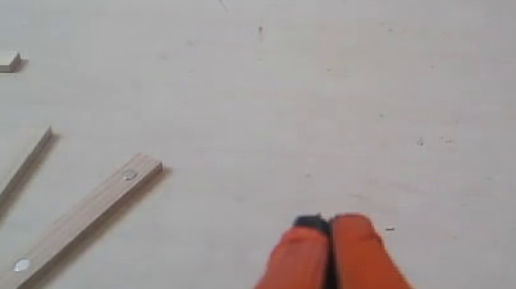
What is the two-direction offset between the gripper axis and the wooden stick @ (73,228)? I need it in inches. left: 5.4 inches, then down: 4.6 inches
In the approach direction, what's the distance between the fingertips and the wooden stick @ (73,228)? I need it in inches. roughly 7.7 inches
